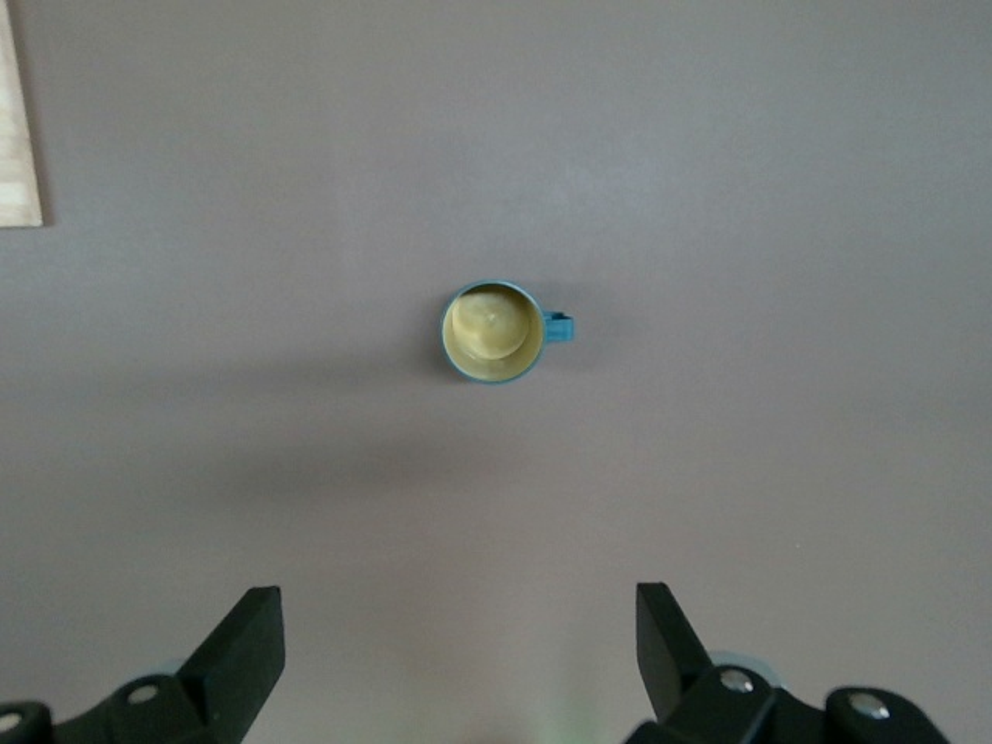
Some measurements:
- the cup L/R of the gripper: Right.
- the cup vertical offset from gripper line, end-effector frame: Up: 5.3 centimetres.
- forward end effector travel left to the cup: 39.5 centimetres.
